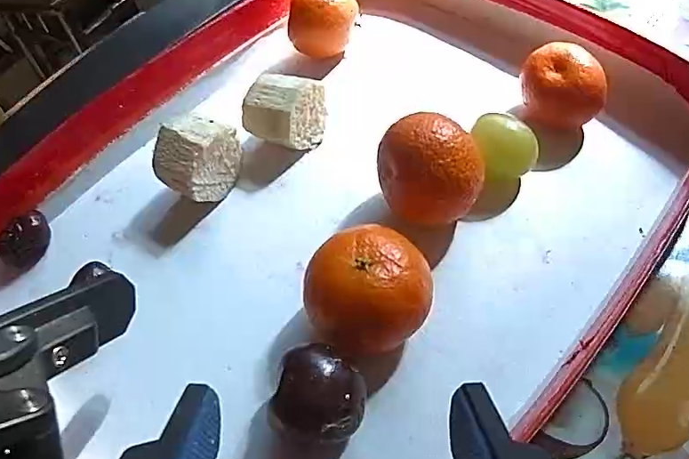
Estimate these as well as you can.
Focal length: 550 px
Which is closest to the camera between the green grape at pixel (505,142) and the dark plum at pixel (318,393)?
The dark plum
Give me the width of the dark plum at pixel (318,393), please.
About 24mm
